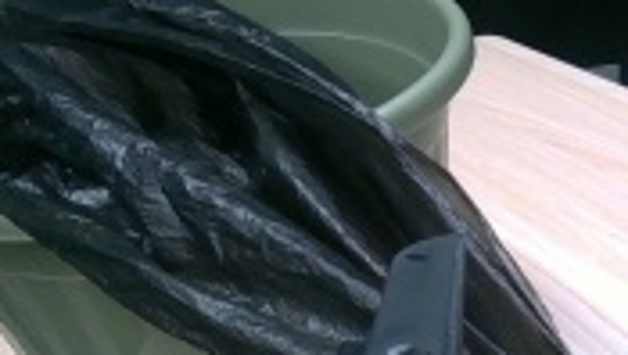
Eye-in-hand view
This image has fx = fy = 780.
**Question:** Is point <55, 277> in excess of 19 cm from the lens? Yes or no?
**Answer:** Yes

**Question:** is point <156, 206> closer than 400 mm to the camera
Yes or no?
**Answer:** Yes

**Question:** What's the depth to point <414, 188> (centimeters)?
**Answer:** 17.4 cm

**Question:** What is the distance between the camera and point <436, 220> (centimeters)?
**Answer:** 17.2 cm

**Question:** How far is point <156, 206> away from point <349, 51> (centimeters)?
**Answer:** 20.9 cm

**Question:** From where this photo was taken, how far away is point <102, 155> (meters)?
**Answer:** 0.206 m

